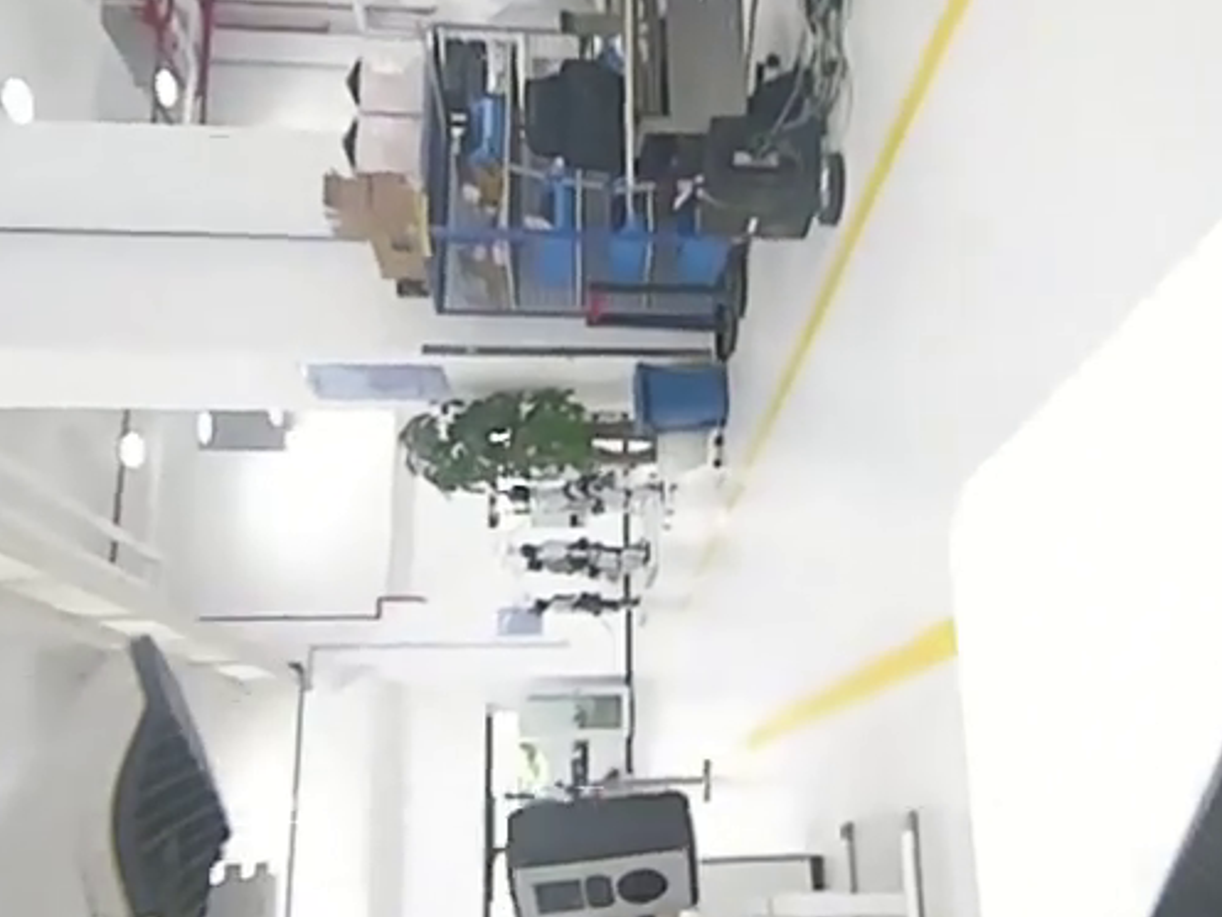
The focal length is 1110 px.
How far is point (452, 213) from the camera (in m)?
4.947
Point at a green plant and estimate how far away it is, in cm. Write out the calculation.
Position in the image: (503, 432)
Edges: (409, 465), (599, 420)
Size in the image = √((599 - 409)² + (465 - 420)²) = 195 px
Physical size ≈ 107.3 cm
Depth = focal length · physical size / size in the image = 1110 · 107.3 / 195 = 610.8 cm
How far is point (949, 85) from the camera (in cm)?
274.0
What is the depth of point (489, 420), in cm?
589.7
